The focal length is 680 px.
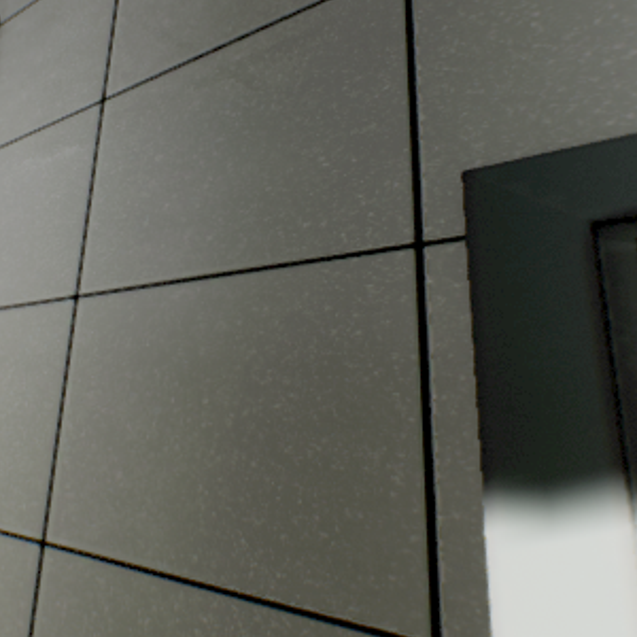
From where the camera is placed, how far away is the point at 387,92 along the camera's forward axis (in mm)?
1064

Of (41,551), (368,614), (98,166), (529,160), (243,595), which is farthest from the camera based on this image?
(98,166)

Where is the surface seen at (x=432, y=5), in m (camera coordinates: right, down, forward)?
(0.18, -0.50, 1.04)

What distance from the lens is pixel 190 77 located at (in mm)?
1357

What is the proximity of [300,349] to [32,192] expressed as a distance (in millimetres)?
975

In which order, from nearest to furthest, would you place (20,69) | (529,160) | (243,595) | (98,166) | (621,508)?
(621,508) < (529,160) < (243,595) < (98,166) < (20,69)

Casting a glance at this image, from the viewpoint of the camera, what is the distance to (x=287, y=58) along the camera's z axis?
1201 millimetres

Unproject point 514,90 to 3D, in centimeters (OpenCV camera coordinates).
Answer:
(27, -32, 95)

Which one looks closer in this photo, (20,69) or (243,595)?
(243,595)

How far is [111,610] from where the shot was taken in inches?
48.4

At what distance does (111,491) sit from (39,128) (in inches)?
39.0

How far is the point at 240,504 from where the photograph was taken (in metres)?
1.11

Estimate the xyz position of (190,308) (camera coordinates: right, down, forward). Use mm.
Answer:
(-240, -22, 1240)

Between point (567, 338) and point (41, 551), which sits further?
point (41, 551)

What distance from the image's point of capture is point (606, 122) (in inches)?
34.4

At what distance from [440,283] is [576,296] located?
0.59 ft

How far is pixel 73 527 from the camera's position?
52.1 inches

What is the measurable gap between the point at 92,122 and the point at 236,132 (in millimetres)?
512

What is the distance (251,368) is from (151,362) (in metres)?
0.25

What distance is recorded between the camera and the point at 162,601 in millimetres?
1166

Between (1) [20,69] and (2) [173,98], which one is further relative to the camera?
(1) [20,69]

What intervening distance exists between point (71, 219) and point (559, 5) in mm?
1105

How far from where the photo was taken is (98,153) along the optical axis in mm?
1504
